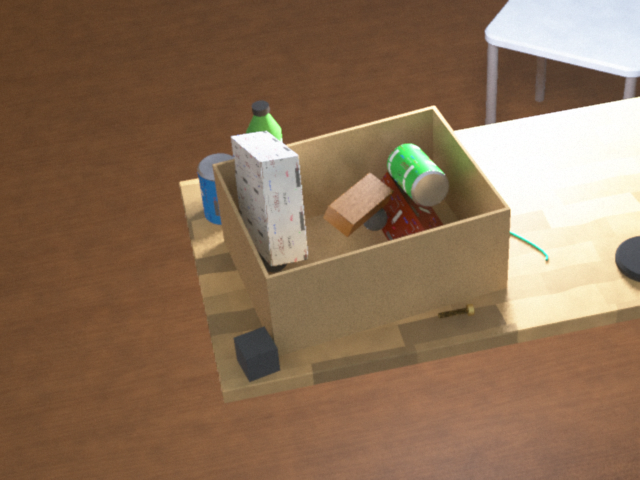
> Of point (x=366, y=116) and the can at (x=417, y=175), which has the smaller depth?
can at (x=417, y=175)
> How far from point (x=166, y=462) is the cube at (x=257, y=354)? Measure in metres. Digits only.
1.06
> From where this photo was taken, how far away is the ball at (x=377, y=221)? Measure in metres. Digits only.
2.08
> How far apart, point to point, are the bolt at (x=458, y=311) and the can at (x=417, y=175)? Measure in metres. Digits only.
0.23
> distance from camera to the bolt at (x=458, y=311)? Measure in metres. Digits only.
2.00
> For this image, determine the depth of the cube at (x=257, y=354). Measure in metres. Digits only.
1.91
